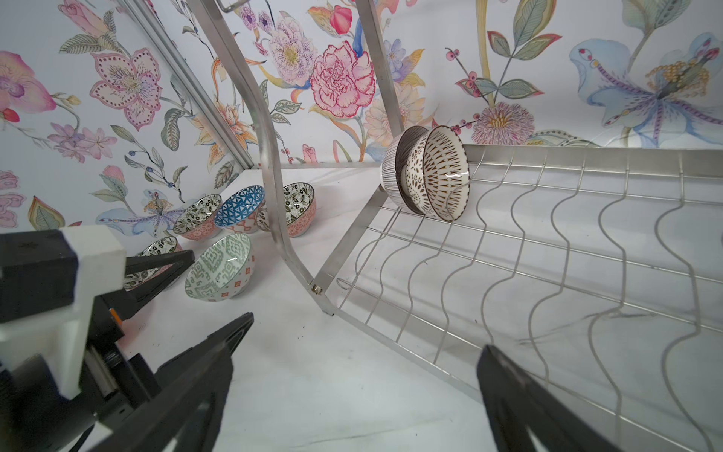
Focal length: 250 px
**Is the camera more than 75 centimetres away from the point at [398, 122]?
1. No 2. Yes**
1. No

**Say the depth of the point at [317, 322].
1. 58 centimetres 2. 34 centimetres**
2. 34 centimetres

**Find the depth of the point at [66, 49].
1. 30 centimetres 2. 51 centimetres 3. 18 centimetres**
2. 51 centimetres

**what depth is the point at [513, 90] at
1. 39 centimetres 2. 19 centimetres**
1. 39 centimetres

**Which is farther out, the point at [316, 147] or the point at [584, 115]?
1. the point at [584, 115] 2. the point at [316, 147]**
2. the point at [316, 147]

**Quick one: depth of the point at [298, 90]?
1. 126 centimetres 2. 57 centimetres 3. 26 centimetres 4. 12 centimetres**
2. 57 centimetres

